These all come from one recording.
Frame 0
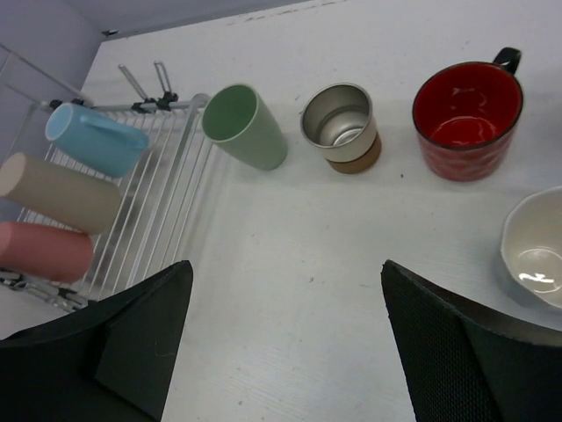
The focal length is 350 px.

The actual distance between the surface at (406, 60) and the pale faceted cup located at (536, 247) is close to 27.0 centimeters.
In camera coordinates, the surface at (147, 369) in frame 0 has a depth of 10.3 centimeters.
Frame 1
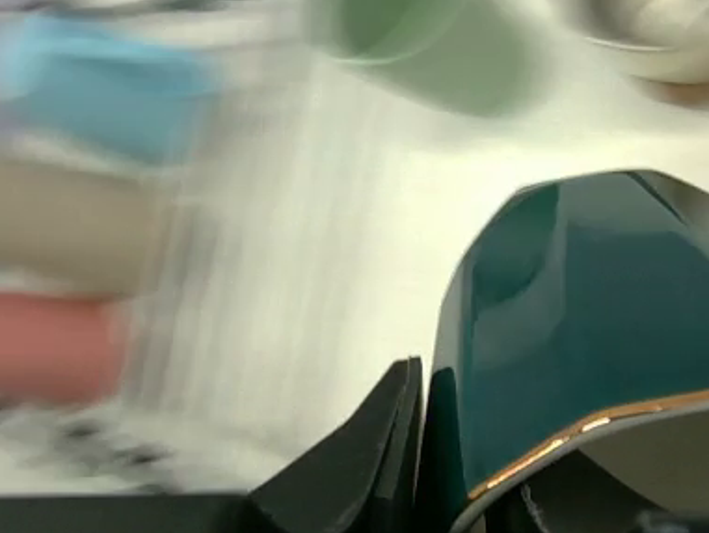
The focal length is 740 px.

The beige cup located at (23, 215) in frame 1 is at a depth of 44.8 centimeters.
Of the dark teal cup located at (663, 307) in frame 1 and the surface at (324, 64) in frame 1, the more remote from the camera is the surface at (324, 64) in frame 1.
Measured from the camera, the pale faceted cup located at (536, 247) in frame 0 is 31.7 centimeters away.
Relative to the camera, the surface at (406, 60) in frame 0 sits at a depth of 43.7 centimeters.
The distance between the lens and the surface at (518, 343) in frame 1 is 9.1 centimeters.
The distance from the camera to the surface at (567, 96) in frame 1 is 37.2 centimeters.
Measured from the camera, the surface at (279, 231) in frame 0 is 43.7 centimeters away.
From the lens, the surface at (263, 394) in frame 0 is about 38.1 centimeters away.
